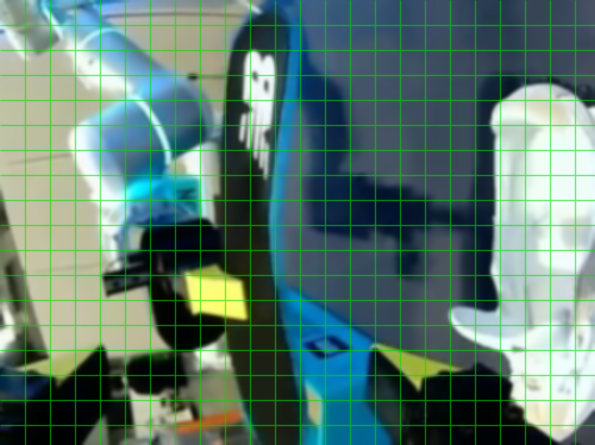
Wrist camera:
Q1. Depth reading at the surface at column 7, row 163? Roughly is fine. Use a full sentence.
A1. The range from the camera to the surface at column 7, row 163 is 64 in.

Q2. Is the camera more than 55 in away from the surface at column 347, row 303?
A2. No

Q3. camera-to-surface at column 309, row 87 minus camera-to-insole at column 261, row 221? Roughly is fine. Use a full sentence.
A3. The additional distance from the camera to the surface at column 309, row 87, beyond the insole at column 261, row 221, is 18 in.

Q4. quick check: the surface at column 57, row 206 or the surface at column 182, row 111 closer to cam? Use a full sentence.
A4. The nearer to the camera, of the surface at column 57, row 206 and the surface at column 182, row 111, is the surface at column 182, row 111.

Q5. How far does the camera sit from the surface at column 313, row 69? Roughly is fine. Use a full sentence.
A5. Measured from the camera, the surface at column 313, row 69 is 23 in away.

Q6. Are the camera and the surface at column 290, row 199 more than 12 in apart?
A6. Yes

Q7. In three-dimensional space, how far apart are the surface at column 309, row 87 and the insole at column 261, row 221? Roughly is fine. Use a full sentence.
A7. A straight line from the surface at column 309, row 87 to the insole at column 261, row 221 would be 20 in long.

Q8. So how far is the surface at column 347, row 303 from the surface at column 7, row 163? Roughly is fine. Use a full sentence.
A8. In the real scene, the surface at column 347, row 303 and the surface at column 7, row 163 are separated by 83 in, point to point.

